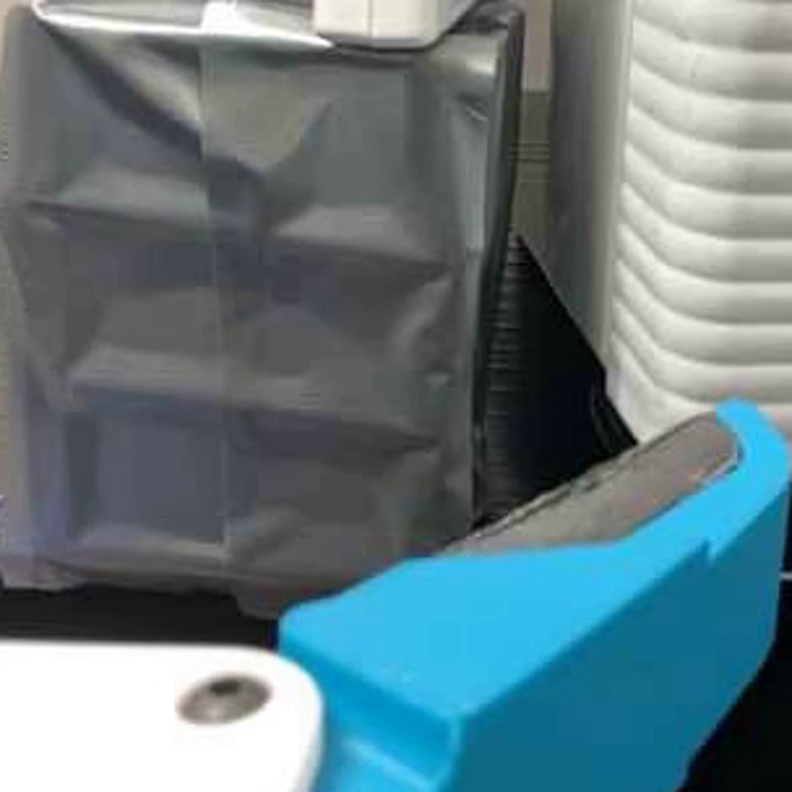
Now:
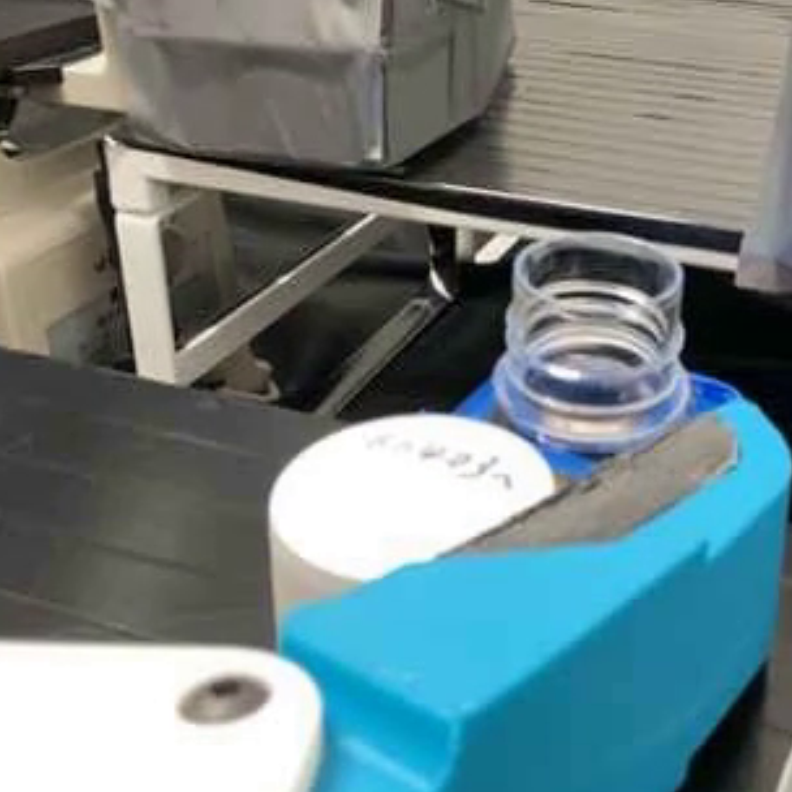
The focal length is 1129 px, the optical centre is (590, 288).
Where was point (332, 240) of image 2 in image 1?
out of view
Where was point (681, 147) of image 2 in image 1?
hidden
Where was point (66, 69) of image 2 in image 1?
out of view
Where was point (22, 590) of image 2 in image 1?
out of view
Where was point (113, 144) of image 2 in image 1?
out of view
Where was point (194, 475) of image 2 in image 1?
out of view
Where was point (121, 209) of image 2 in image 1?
out of view
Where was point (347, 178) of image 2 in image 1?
out of view
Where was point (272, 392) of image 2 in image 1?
out of view
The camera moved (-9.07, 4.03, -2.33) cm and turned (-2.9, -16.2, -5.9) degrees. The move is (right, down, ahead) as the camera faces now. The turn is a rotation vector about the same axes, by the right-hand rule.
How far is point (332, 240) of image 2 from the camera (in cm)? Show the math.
In image 1: out of view, so can't triangulate
Estimated depth ≈ 49.7 cm
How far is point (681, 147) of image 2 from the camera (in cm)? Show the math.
In image 1: hidden, so can't triangulate
Estimated depth ≈ 37.4 cm
